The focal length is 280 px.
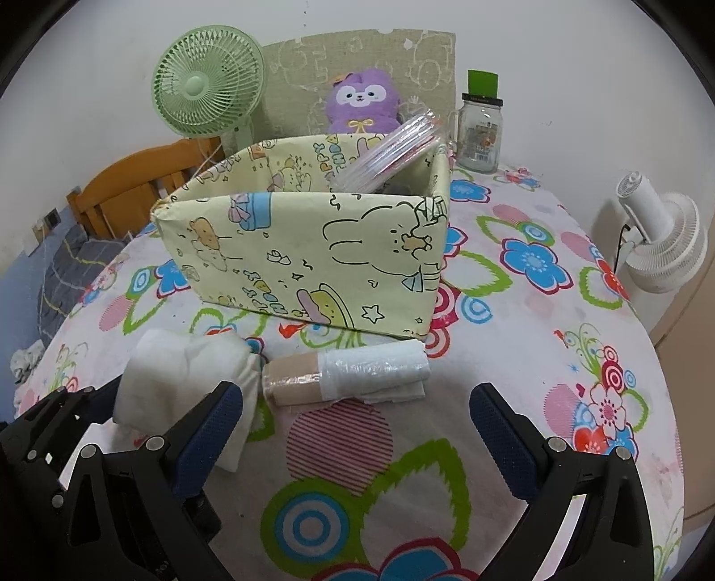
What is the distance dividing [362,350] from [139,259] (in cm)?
35.2

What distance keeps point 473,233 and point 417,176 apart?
0.329 feet

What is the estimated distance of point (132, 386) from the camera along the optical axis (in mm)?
111

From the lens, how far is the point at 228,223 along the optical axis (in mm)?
136

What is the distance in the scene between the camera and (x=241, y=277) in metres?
0.169

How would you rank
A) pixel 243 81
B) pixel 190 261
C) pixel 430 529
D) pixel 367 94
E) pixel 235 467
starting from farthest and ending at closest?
pixel 367 94 > pixel 243 81 > pixel 190 261 > pixel 235 467 > pixel 430 529

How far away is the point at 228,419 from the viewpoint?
90 mm

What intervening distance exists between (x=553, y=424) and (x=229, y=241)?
0.223 metres

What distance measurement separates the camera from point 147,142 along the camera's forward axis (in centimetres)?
53.0

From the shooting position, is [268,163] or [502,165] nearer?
[268,163]

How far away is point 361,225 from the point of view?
11.9cm

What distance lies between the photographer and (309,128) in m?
0.517

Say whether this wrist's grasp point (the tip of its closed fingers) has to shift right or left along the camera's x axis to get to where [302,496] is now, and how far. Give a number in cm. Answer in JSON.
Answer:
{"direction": "left", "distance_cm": 2.8}

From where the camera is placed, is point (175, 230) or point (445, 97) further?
point (445, 97)

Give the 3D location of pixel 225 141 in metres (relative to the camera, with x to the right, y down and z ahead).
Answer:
(-0.325, -0.416, 0.546)

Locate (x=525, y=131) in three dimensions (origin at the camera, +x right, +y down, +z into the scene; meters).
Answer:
(0.369, -0.379, 0.421)

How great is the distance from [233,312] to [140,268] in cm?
20.3

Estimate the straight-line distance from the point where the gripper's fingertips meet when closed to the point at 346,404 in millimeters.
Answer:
29

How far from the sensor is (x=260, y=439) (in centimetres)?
13.7

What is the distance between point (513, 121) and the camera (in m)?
0.415

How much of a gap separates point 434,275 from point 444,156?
9.5 cm

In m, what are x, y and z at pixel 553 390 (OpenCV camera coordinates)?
(0.127, 0.054, 0.138)

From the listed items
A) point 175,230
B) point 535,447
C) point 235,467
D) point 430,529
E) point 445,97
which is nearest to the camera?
point 535,447

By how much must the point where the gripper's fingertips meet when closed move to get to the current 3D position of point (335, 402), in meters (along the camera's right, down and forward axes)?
(-0.012, 0.019, 0.022)

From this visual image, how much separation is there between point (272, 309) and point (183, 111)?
0.409 m

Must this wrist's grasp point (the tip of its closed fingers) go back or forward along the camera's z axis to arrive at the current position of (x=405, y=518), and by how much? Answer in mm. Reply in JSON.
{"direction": "back", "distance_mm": 27}

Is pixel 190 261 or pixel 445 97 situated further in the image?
pixel 445 97
